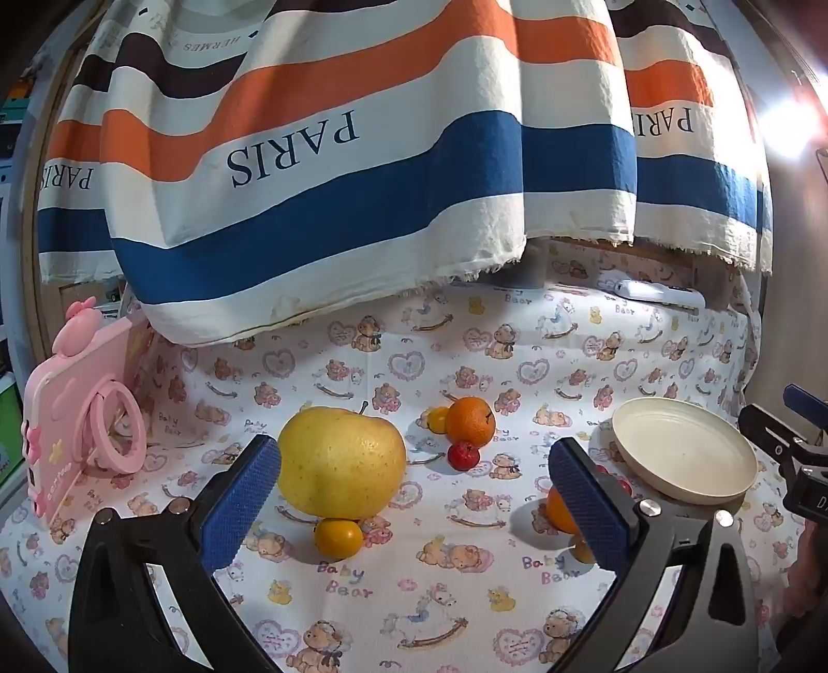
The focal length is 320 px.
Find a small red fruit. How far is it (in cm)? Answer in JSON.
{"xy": [462, 456], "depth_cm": 25.5}
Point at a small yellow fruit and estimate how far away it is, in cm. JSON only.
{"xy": [438, 418], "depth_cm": 31.2}
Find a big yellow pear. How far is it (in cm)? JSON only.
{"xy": [341, 463], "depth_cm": 17.5}
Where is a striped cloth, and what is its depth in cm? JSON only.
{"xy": [331, 155], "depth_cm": 22.7}
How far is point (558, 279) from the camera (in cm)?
38.1
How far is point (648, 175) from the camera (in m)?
0.280
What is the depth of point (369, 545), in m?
0.183
